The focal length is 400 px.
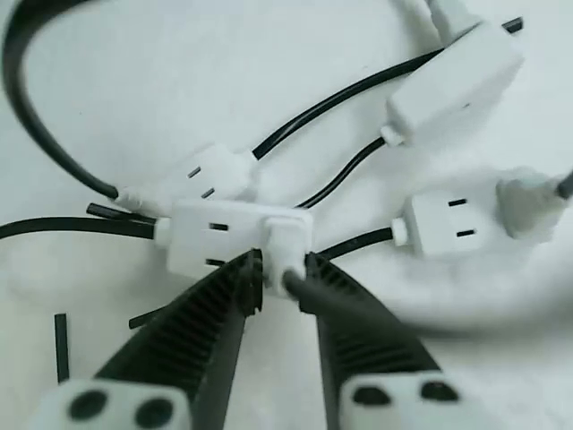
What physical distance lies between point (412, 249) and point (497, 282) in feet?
0.119

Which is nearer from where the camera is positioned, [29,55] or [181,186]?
[181,186]

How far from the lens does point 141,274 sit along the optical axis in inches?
8.10

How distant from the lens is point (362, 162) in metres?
0.189

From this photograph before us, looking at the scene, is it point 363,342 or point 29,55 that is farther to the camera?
point 29,55

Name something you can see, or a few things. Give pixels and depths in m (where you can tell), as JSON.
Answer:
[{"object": "held plug", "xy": [285, 245]}, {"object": "white socket", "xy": [210, 236], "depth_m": 0.157}]

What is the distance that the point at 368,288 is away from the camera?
180 millimetres

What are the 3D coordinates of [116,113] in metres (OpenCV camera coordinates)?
(-0.097, -0.056, 0.223)

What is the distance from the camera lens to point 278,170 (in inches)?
7.78

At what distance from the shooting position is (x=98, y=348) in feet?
0.672

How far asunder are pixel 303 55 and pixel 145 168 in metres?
0.101

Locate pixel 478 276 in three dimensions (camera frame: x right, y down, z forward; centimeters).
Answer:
(7.8, 2.6, 17.1)

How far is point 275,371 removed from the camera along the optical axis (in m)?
0.184

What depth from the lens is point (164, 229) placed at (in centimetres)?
16.3

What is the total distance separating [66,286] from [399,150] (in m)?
0.184

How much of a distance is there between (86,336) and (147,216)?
0.285ft

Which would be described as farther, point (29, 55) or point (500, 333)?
point (29, 55)

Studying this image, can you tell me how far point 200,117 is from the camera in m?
0.212
